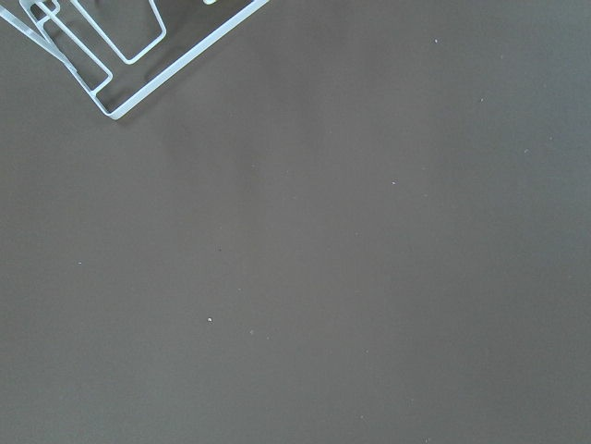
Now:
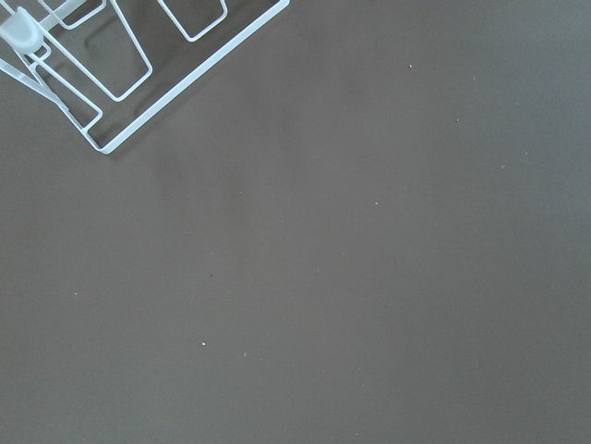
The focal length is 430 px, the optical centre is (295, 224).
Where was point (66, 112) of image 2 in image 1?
[74, 73]
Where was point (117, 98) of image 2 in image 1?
[129, 60]
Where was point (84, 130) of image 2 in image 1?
[93, 94]
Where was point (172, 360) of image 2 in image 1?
[177, 334]
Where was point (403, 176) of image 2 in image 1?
[422, 156]
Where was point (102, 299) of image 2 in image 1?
[106, 269]
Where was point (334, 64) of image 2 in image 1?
[357, 35]
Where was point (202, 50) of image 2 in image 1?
[219, 14]
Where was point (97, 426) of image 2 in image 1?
[98, 398]
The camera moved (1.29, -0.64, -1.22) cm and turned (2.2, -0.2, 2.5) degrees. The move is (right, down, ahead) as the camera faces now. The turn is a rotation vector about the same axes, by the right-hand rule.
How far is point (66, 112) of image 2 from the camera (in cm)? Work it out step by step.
Match in image 1: (74, 73)
Lens distortion: small
With the camera's turn undone = (74, 73) rotated by (-2.2, 0.2, -2.5) degrees = (73, 101)
Shift in y = 101 − 112 = -11 px
Pixels from centre = 101 − 224 = -123 px
Depth = (focal length × move down − pixels from centre × move ahead) / shift = (430 × (-0.64) − (-123) × (-1.22)) / (-11) = (-275.2 − 150.06) / (-11) = -425.26 / (-11) = 38.7 cm
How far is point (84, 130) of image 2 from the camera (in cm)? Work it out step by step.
Match in image 1: (93, 94)
Lens distortion: small
With the camera's turn undone = (93, 94) rotated by (-2.2, 0.2, -2.5) degrees = (92, 121)
Shift in y = 121 − 130 = -9 px, too small to triangulate
Depth ≈ 38.8 cm
